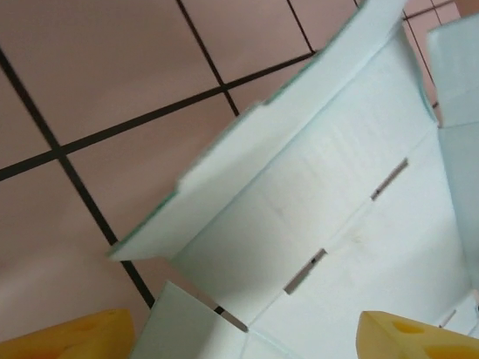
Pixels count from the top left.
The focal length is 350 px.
Relative to the tile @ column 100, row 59, the paper box @ column 316, row 217 is on the right in the image.
The tile is the target; the vertical direction the paper box @ column 316, row 217 needs to travel in the image is up.
